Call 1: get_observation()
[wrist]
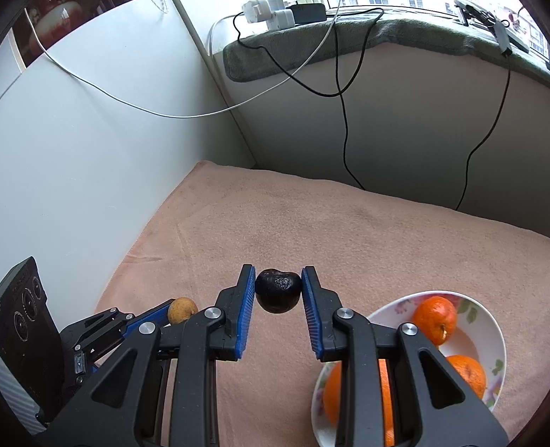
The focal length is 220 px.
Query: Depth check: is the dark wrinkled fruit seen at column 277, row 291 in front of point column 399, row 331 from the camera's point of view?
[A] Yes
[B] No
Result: [B]
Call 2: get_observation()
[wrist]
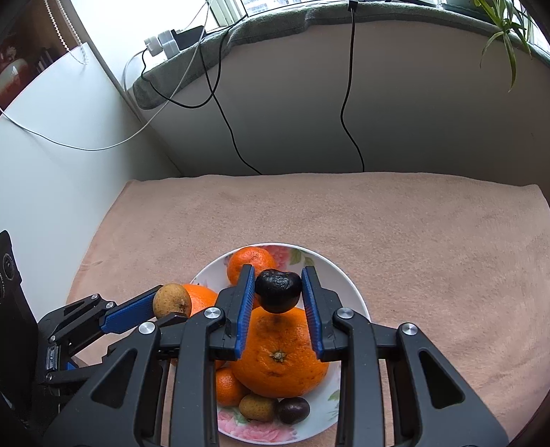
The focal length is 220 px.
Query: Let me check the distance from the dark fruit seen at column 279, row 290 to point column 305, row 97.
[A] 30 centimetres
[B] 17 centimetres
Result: [A]
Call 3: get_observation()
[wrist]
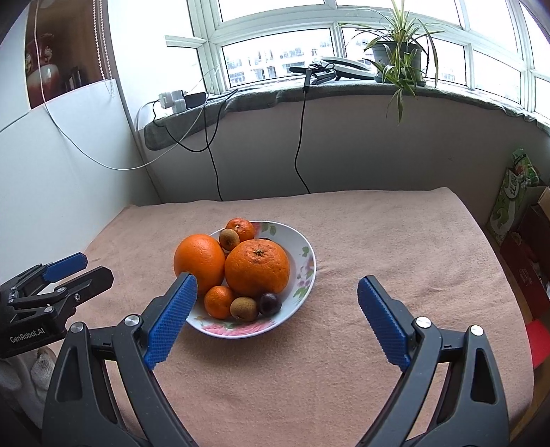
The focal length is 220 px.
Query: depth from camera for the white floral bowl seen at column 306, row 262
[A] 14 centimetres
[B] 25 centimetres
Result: [B]
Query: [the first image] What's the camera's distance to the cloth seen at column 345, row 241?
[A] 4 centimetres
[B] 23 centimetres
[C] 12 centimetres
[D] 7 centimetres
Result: [B]
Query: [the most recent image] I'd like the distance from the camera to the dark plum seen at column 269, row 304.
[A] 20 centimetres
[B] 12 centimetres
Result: [A]
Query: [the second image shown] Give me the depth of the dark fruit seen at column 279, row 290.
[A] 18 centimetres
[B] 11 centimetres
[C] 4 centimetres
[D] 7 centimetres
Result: [B]
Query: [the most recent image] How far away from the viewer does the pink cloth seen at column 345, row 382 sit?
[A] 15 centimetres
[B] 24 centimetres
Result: [A]
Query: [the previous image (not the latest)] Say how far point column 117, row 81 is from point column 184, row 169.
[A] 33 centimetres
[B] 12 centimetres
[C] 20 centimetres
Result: [A]
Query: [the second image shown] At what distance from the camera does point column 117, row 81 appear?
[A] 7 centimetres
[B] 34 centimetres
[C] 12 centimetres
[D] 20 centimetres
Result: [B]
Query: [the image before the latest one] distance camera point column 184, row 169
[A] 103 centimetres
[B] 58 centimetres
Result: [B]
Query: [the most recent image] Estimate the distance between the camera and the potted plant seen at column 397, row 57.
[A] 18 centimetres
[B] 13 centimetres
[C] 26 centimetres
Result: [C]
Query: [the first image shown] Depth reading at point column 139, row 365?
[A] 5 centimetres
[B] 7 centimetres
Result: [A]
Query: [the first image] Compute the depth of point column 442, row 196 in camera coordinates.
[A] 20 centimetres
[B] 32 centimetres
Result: [B]
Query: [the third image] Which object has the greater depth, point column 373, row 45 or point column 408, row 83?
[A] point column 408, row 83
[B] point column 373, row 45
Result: [B]
